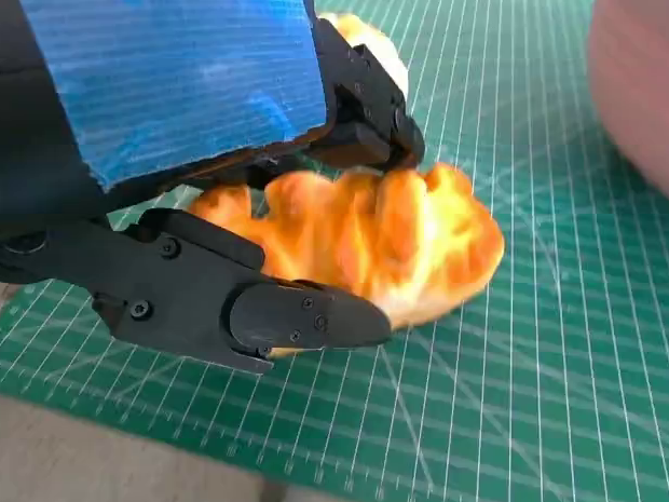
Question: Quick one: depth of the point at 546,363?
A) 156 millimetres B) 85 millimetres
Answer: A)

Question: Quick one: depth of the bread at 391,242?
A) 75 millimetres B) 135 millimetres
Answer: B)

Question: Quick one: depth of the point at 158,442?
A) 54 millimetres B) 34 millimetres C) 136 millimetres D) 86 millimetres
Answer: C)

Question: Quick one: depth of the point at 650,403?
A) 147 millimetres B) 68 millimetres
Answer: A)

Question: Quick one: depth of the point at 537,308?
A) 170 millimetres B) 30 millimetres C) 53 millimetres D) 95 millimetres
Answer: A)

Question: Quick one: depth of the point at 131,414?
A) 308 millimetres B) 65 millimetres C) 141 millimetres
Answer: C)

